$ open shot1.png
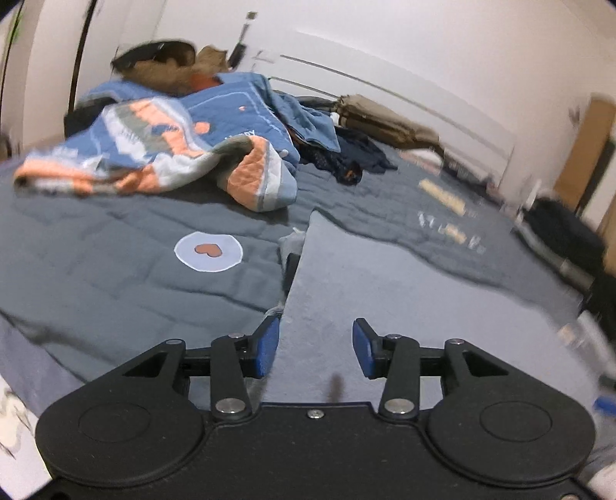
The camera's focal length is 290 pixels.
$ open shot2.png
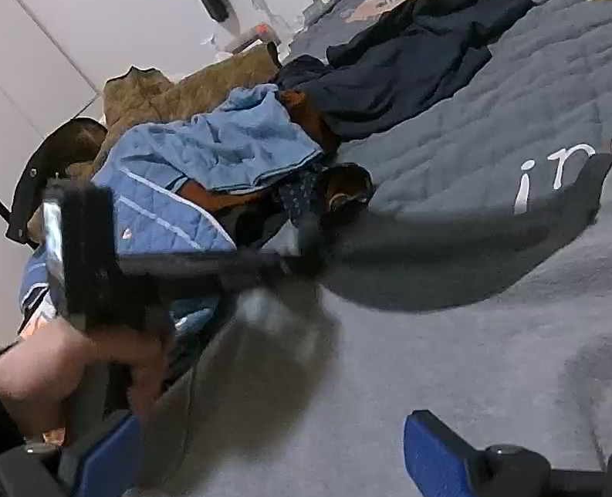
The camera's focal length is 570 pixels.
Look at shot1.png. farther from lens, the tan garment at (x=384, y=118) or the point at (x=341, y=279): tan garment at (x=384, y=118)
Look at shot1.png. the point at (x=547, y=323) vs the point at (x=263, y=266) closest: point at (x=263, y=266)
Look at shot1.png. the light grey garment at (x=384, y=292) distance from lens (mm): 275
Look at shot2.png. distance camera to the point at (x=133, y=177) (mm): 699
